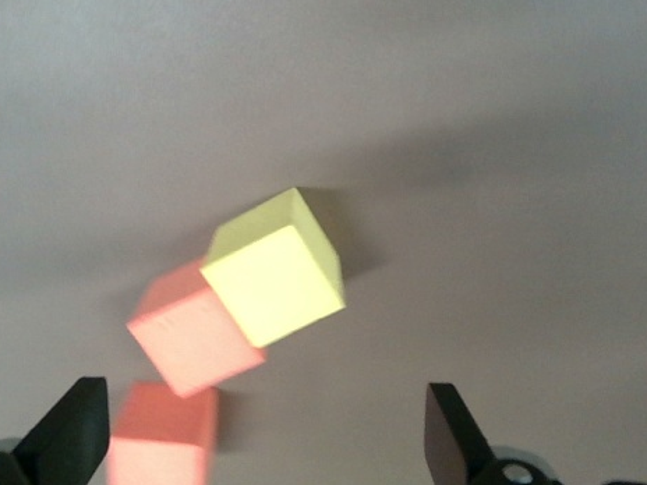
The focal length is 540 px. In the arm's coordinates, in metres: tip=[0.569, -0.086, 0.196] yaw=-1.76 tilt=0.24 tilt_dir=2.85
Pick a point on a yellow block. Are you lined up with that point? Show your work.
Yellow block: at (272, 268)
Spot straight below the gripper: (288, 238)
Offset right in the image ≈ -0.010 m
Offset up in the image ≈ -0.018 m
Image right, in the arm's axes = (cos(yaw), sin(yaw)) = (cos(-1.76), sin(-1.76)) = (-0.188, -0.982)
Image up, in the arm's axes = (-sin(yaw), cos(yaw)) = (0.982, -0.188)
Move = offset right * image right + offset up * image up = -0.010 * (-0.188, -0.982) + (-0.018) * (0.982, -0.188) = (-0.016, 0.013) m
New position = tip + move = (0.569, -0.086) + (-0.016, 0.013) = (0.553, -0.073) m
Distance to move = sqrt((-0.016)^2 + 0.013^2) = 0.021 m
Lined up (within 0.02 m)? 0.021 >= 0.02, so no
